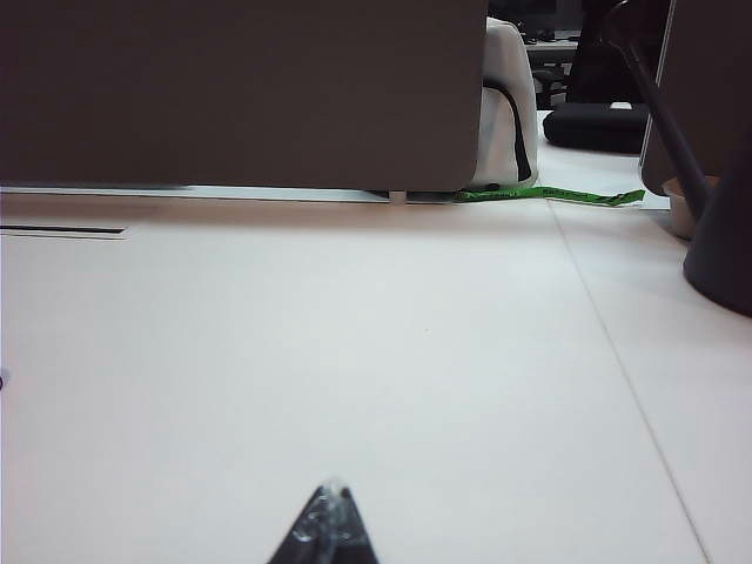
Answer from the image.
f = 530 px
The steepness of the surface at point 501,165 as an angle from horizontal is 83 deg.
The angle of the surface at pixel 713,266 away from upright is 10 deg.
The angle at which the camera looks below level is 27 deg.
